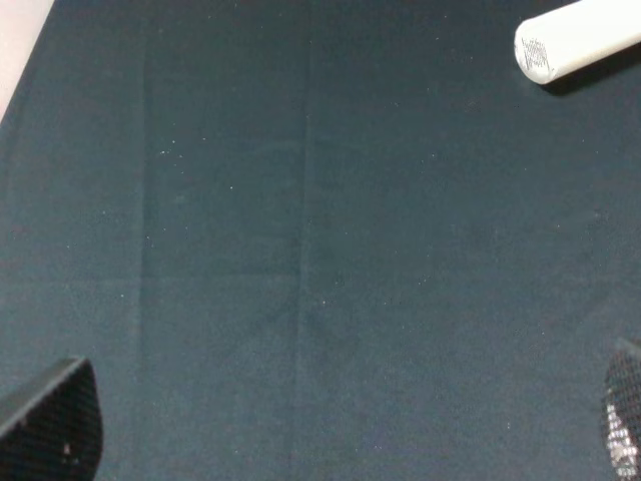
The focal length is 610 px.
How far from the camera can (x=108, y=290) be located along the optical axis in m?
0.395

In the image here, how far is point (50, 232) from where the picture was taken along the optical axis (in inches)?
16.43

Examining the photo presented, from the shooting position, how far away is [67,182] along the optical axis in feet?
1.444

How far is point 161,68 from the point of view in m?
0.503

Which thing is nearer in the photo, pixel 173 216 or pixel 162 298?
pixel 162 298

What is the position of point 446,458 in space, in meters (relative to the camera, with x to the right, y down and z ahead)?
(0.070, 0.123, 0.341)

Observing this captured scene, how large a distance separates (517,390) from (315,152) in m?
0.217

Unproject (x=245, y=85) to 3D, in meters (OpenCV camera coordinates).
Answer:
(-0.060, -0.123, 0.494)

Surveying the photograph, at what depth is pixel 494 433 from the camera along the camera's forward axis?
1.141 ft

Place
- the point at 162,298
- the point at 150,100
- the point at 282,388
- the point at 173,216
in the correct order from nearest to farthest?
the point at 282,388 < the point at 162,298 < the point at 173,216 < the point at 150,100

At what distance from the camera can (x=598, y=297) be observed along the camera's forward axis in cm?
39.3

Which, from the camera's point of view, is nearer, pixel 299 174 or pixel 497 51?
pixel 299 174

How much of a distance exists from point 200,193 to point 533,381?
0.252 meters

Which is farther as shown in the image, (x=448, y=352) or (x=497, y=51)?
(x=497, y=51)

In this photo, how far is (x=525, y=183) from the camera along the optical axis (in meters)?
0.441

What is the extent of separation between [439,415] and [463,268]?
0.329ft

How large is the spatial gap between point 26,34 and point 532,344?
0.470m

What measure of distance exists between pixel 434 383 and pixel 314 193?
0.156 meters

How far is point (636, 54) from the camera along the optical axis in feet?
1.675

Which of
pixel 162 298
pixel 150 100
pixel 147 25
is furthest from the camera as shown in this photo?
pixel 147 25

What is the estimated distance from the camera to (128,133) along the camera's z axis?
465 millimetres

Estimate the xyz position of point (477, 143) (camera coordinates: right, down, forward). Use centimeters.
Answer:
(11.9, -7.0, 46.1)

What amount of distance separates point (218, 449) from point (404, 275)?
15.7 centimetres
